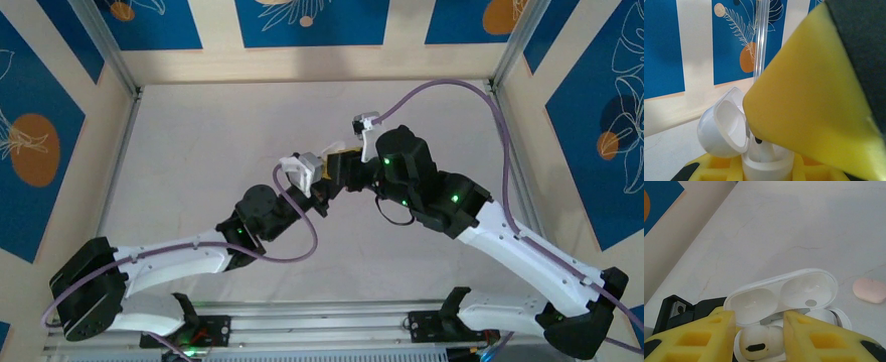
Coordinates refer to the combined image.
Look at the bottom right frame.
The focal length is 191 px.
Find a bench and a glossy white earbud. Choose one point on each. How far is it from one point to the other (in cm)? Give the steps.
Bench: pixel (806, 223), depth ≈ 53.9 cm
Glossy white earbud: pixel (757, 345), depth ≈ 9.3 cm
Offset in the image plane ≈ 19.0 cm
Depth offset = 53.9 - 9.3 = 44.6 cm
Distance = √(offset in the image plane² + depth offset²) = √(19.0² + 44.6²) = 48.5 cm
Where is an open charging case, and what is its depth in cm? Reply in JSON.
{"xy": [797, 291], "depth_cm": 9.6}
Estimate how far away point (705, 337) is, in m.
0.07
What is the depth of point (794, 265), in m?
0.48
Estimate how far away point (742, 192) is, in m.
0.77
